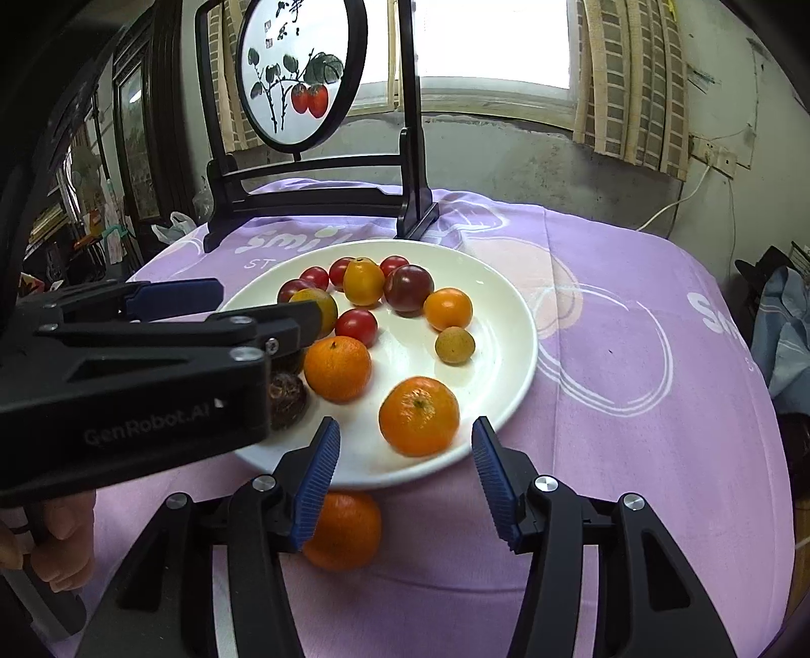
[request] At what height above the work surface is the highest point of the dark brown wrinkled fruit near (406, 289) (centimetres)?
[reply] 3.6
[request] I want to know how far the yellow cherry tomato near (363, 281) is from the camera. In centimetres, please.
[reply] 25.2
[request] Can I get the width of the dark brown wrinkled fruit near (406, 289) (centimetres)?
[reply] 3.6
